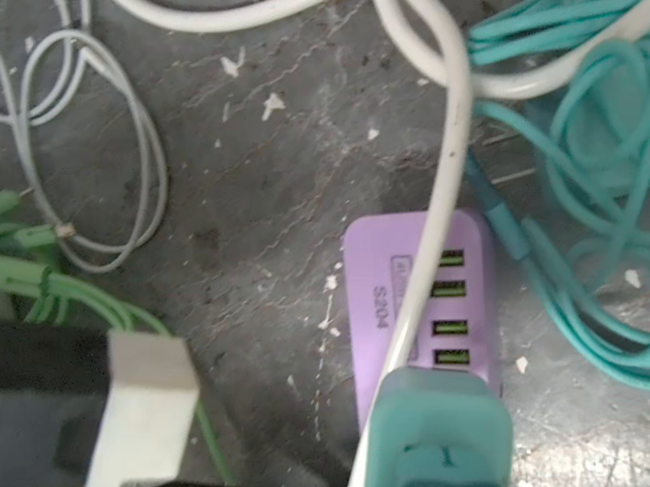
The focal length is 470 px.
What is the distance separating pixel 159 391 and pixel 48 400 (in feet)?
0.071

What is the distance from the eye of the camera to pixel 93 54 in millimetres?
250

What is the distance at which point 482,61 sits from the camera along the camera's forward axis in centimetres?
13.8

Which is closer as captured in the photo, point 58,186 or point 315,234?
point 315,234

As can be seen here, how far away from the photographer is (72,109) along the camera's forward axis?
263mm

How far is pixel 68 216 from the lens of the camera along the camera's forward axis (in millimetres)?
272

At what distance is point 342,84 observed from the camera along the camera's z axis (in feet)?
0.642

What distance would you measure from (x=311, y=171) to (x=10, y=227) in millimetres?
146

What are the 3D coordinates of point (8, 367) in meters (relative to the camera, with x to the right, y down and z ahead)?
(-0.069, 0.027, 0.124)

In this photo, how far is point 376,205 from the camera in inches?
7.57

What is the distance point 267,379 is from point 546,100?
162 millimetres

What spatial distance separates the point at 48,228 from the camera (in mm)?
263

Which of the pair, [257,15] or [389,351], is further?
[257,15]

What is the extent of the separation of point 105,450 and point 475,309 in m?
0.106

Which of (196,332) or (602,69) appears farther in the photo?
(196,332)

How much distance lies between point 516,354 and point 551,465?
0.146ft

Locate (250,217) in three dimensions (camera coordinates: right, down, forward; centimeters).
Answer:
(-3.0, -0.9, 22.1)

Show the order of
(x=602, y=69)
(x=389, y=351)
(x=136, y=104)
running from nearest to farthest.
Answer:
1. (x=602, y=69)
2. (x=389, y=351)
3. (x=136, y=104)

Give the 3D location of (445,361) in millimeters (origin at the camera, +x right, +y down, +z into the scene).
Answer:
(40, 37, 151)

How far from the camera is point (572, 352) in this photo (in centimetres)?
15.8

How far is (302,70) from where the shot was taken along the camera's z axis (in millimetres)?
204

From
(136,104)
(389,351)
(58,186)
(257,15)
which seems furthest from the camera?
(58,186)

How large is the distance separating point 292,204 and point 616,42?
135 mm
